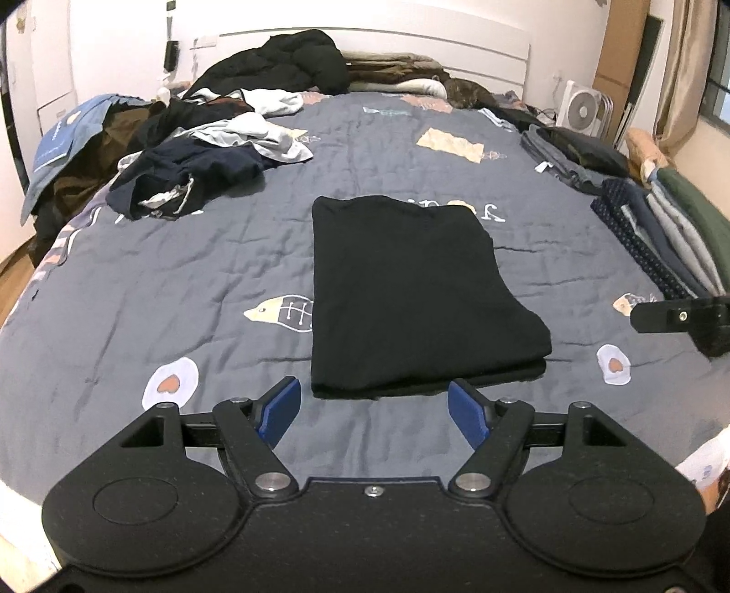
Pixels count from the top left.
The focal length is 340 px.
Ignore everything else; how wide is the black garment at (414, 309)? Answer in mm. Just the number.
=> 230
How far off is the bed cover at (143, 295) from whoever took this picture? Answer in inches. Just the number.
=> 15
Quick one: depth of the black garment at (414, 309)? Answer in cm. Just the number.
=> 37
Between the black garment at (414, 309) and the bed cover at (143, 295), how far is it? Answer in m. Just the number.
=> 0.35
